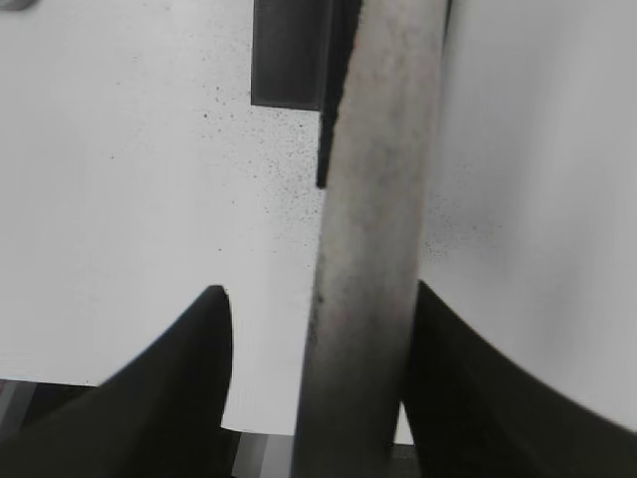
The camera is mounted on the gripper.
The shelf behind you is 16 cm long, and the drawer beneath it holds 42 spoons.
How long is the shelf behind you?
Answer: 16 cm
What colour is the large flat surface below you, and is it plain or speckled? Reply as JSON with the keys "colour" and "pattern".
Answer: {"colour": "white", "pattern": "speckled"}
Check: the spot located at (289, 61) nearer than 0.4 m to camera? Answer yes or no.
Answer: yes
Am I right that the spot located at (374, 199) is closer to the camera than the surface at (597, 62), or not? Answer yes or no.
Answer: yes
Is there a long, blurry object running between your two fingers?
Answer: Yes, a long, blurry object runs between them.
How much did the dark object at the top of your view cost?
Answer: Can't tell from the photo.
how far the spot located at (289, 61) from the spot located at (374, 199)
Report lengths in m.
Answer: Best guess: 0.142 m.
